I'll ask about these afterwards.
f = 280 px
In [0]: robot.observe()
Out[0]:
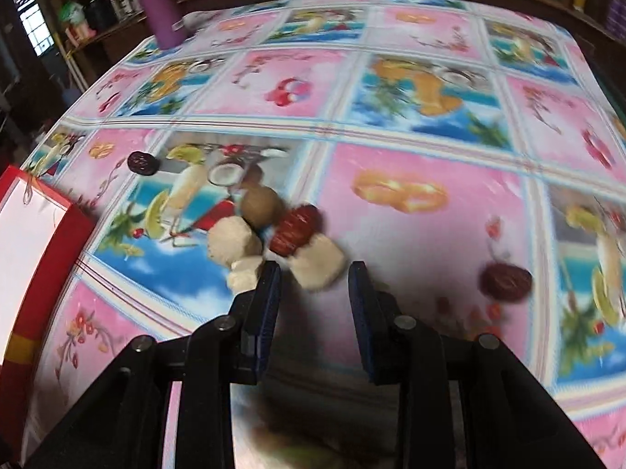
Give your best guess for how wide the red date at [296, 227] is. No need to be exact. That'd be about 2 cm.
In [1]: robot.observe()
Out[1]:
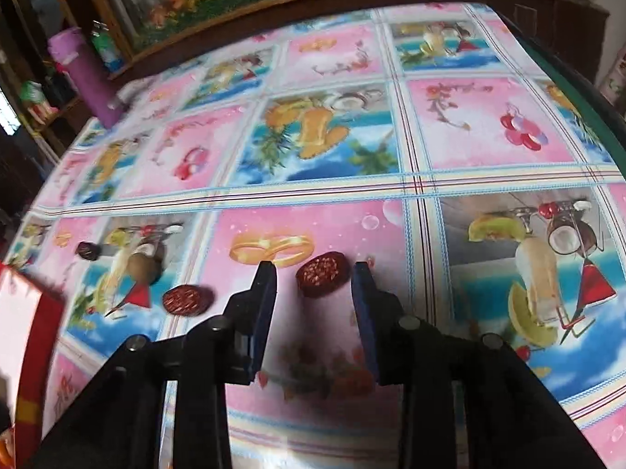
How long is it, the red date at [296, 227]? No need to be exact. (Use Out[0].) Roughly 3 cm at its longest.
